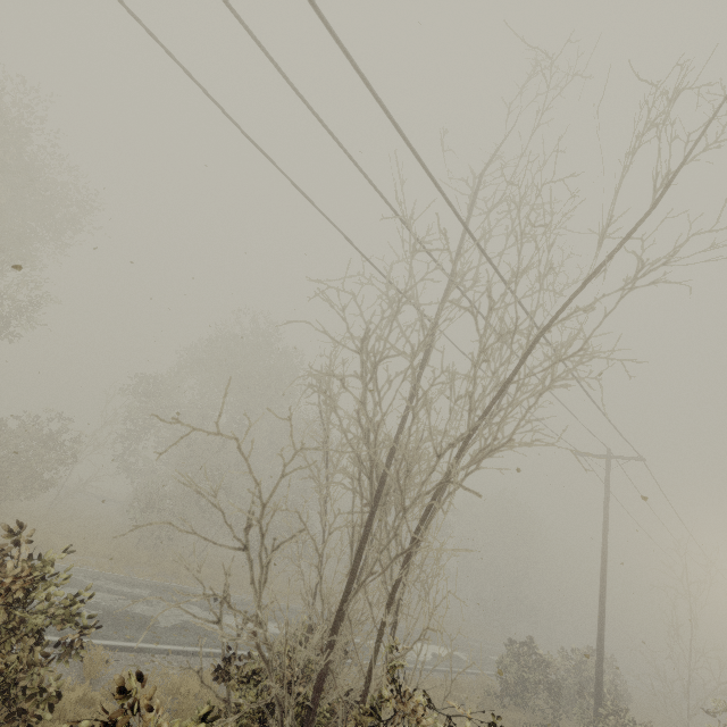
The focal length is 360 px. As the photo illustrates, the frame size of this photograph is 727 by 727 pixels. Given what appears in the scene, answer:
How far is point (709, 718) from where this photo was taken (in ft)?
111

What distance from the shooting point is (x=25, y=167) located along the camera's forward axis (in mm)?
15898

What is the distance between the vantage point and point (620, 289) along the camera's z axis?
19.5 ft

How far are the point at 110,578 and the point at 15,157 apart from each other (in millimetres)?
18900

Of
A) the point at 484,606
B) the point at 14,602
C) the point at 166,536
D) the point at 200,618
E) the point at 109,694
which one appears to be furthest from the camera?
the point at 484,606

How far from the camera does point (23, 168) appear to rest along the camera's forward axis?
17047 millimetres

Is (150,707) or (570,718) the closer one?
(150,707)

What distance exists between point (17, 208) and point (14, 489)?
15.1m

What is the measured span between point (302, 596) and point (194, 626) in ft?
24.9

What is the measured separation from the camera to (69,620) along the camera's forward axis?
539 centimetres

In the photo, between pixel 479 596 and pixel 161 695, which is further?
pixel 479 596

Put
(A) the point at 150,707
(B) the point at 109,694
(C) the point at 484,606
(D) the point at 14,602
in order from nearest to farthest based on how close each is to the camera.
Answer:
(A) the point at 150,707, (D) the point at 14,602, (B) the point at 109,694, (C) the point at 484,606

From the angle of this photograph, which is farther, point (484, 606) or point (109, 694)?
point (484, 606)

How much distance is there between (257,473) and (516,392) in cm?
2706

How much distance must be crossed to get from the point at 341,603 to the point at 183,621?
33.9 ft

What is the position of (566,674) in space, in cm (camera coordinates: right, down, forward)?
(1055, 1617, 1892)

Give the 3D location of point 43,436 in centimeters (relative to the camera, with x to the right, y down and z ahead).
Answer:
(-1890, 433, 2148)

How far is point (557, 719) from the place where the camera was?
54.1 feet

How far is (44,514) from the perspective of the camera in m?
21.8
